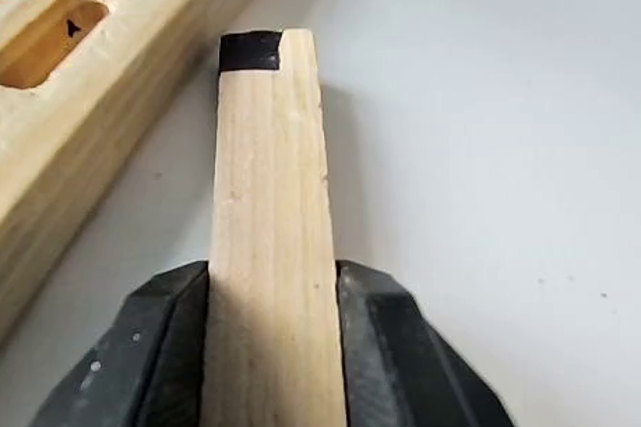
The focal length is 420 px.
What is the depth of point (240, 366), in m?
0.083
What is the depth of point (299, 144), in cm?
11.1
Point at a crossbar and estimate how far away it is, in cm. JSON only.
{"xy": [267, 141], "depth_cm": 11.1}
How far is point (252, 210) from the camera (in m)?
0.102
